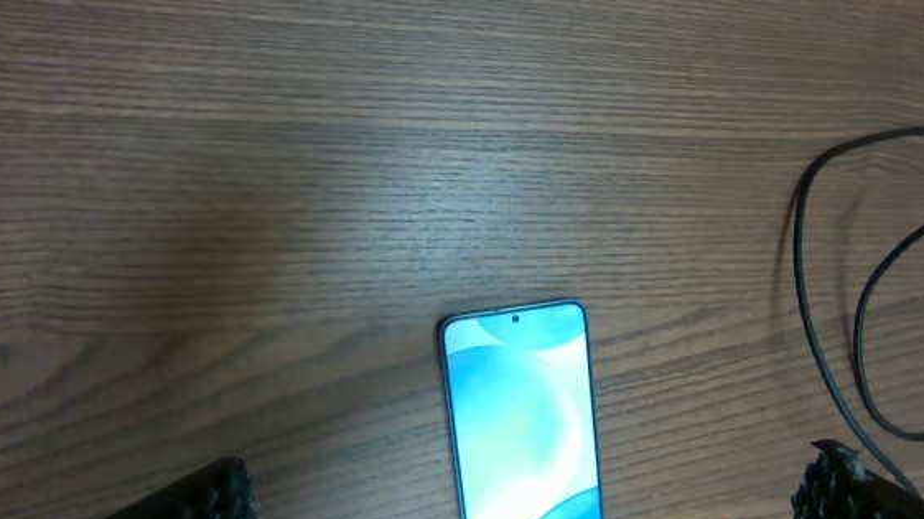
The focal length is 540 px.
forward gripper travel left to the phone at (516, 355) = 153 mm.
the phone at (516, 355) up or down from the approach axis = Down.
